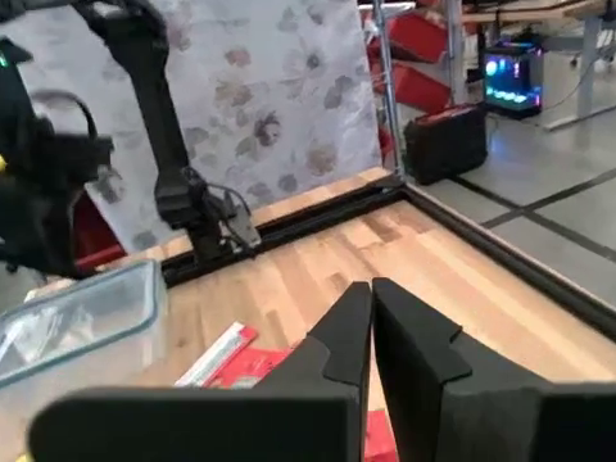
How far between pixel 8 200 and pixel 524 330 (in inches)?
20.87

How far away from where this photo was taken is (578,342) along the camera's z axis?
1.370 ft

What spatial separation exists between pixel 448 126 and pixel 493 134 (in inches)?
33.73

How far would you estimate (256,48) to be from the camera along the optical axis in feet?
3.775

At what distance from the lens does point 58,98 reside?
3.336ft

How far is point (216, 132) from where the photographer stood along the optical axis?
1193mm

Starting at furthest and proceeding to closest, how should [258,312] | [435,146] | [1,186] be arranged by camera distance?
[435,146] > [258,312] > [1,186]

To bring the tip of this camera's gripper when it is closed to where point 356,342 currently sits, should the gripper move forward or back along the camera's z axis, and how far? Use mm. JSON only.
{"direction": "back", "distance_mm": 39}

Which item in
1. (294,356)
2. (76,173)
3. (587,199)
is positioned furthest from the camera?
(587,199)

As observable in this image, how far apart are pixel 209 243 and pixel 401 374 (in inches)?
26.88

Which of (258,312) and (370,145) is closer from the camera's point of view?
(258,312)

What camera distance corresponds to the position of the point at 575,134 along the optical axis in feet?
9.384

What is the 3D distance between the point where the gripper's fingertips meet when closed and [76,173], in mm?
430

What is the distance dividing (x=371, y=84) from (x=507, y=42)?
2.748 metres

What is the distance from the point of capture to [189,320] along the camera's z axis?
62.7 centimetres

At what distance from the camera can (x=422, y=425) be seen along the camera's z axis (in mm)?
64

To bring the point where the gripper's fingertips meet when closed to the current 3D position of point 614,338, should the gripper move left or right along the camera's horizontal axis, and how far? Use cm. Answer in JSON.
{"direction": "right", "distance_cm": 29.9}

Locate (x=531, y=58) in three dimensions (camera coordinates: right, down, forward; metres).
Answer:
(1.792, -1.381, 3.199)

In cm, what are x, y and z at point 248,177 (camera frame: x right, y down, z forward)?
(-17.8, -16.1, 126.9)

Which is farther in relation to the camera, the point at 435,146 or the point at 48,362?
the point at 435,146

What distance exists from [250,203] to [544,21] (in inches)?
117.71

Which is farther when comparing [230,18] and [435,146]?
[435,146]

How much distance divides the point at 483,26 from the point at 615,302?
2739 mm

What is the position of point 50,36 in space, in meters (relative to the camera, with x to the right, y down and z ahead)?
(-0.589, -0.446, 0.980)

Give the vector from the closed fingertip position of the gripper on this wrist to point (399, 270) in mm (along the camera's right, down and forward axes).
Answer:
(118, 39, 496)

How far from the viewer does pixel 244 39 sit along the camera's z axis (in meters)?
1.133

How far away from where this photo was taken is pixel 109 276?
0.647 m
